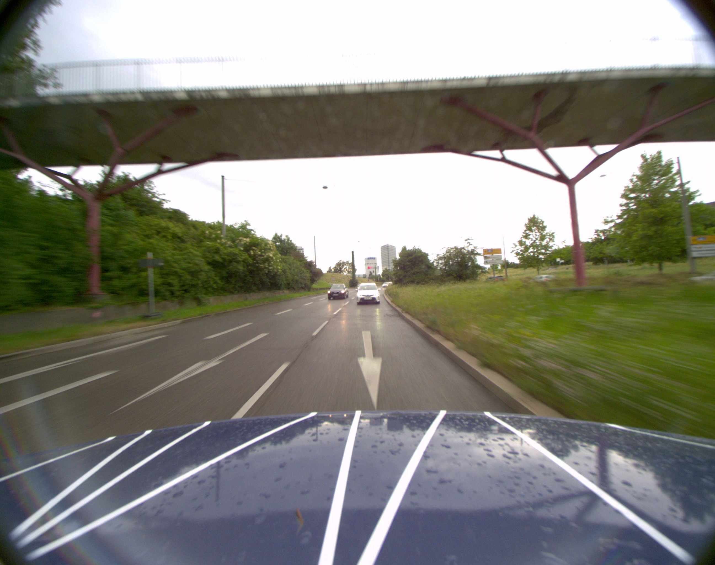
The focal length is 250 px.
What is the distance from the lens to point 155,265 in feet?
35.7

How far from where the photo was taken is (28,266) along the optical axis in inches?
325

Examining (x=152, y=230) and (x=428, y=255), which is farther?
(x=428, y=255)

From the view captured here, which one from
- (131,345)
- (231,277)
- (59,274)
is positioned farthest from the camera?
(231,277)

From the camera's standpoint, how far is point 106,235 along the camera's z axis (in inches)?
478

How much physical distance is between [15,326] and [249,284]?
14429 mm

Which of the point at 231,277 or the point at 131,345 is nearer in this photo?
the point at 131,345

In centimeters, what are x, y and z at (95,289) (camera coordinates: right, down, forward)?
(-1097, 16, 1047)

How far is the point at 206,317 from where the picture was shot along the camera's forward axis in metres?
12.8

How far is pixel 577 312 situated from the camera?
258 inches

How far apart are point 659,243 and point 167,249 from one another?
145 ft

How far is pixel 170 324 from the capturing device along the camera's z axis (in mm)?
10796

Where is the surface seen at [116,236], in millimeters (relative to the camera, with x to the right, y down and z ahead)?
(-10889, -2176, 11283)

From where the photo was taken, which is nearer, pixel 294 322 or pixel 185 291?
pixel 294 322

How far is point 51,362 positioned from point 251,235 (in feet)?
54.6

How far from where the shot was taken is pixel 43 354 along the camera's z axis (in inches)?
251

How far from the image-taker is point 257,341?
7547 mm

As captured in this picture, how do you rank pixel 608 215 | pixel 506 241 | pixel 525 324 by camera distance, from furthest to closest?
pixel 506 241
pixel 608 215
pixel 525 324

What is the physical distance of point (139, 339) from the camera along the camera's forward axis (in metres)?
8.53

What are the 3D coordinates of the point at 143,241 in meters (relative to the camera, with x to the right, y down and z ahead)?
(-12.34, -2.48, 14.37)

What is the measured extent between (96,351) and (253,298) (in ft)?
53.2

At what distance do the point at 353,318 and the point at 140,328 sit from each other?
27.7ft

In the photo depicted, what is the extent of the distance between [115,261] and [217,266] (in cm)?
637
